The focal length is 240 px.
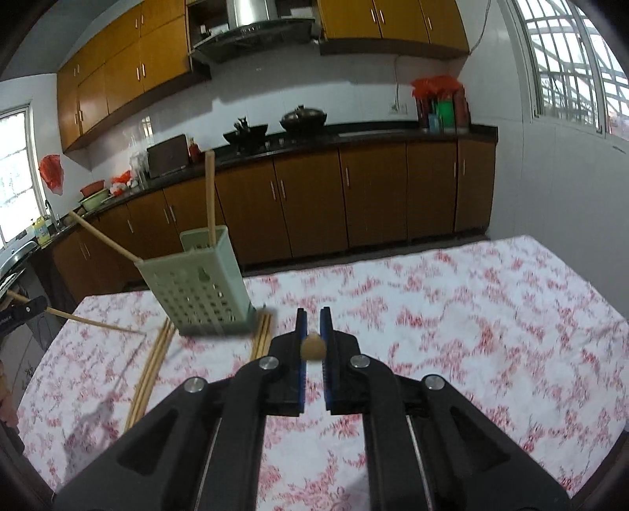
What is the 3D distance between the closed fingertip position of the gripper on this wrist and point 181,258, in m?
0.202

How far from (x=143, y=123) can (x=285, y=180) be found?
5.224 feet

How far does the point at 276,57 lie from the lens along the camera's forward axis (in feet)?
4.588

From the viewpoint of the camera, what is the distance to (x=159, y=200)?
135.6 centimetres

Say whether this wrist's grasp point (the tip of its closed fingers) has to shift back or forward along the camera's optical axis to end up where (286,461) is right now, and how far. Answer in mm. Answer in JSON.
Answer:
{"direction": "forward", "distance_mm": 39}

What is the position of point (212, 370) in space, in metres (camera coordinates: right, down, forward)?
(-0.134, 0.151, 0.275)

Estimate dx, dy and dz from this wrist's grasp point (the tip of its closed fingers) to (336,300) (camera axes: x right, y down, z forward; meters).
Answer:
(0.035, 0.032, 0.239)

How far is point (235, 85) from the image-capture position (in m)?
1.494

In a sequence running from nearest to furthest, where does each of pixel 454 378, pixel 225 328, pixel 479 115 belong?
pixel 454 378
pixel 225 328
pixel 479 115

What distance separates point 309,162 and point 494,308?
4.082 ft

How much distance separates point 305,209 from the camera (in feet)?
4.802

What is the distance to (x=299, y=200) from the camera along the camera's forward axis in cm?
143.4

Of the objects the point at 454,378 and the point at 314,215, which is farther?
the point at 314,215

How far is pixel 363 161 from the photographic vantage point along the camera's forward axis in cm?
132.3

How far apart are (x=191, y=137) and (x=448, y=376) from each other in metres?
2.184

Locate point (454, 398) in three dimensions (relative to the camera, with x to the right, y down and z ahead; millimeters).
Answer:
(43, 43, 55)

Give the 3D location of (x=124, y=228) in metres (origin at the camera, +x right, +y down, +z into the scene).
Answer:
(-1.449, -0.213, 1.428)

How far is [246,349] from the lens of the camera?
0.998ft

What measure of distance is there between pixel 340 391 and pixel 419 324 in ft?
0.900

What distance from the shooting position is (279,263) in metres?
1.692

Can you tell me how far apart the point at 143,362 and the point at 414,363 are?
0.390 meters

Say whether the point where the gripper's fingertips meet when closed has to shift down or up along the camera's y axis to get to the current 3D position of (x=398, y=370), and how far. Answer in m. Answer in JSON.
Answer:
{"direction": "down", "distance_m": 0.094}

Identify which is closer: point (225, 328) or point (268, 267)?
point (225, 328)

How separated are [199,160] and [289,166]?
931 millimetres

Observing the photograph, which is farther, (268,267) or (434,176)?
(268,267)

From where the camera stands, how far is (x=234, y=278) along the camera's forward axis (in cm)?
30.5

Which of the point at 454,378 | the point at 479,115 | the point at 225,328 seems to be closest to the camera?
the point at 454,378
